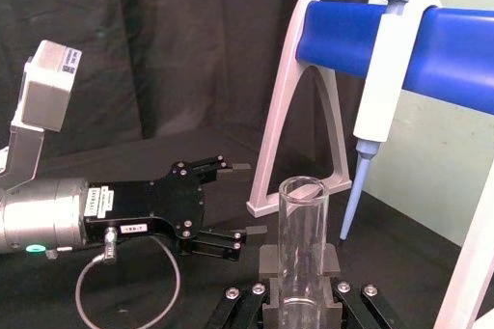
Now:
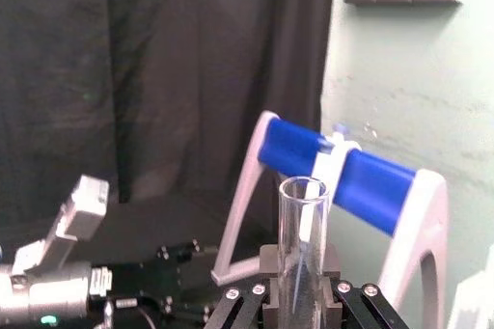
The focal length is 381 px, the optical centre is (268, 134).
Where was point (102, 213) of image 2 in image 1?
[70, 89]
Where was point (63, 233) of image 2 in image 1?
[20, 121]
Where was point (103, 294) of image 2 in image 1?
[102, 216]
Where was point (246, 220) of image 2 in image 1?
[285, 150]
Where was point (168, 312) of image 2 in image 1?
[187, 237]
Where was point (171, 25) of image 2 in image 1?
out of view
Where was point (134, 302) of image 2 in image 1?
[144, 228]
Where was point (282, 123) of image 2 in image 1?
[323, 4]
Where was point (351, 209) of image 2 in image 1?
[431, 92]
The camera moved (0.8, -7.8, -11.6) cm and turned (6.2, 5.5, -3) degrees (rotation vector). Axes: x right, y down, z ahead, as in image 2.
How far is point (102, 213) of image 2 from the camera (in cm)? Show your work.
In image 1: (70, 89)
Lens distortion: small
With the camera's turn undone = (70, 89) rotated by (-6.2, -5.5, 3) degrees = (25, 117)
Parallax in y = 117 − 213 = -96 px
Pixels from centre = 117 − 134 = -17 px
Depth = (focal length × move down − pixels from centre × move ahead) / parallax = (381 × (-7.8) − (-17) × (-11.6)) / (-96) = (-2971.8 − 197.2) / (-96) = -3169 / (-96) = 33.0 cm
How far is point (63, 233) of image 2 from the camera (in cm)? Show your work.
In image 1: (20, 121)
Lens distortion: small
With the camera's turn undone = (20, 121) rotated by (-6.2, -5.5, 3) degrees = (-36, 148)
Parallax in x = -36 − 63 = -99 px
Pixels from centre = -36 − 268 = -304 px
Depth = (focal length × move right − pixels from centre × move ahead) / parallax = (381 × 0.8 − (-304) × (-11.6)) / (-99) = (304.8 − 3526.4) / (-99) = -3221.6 / (-99) = 32.5 cm
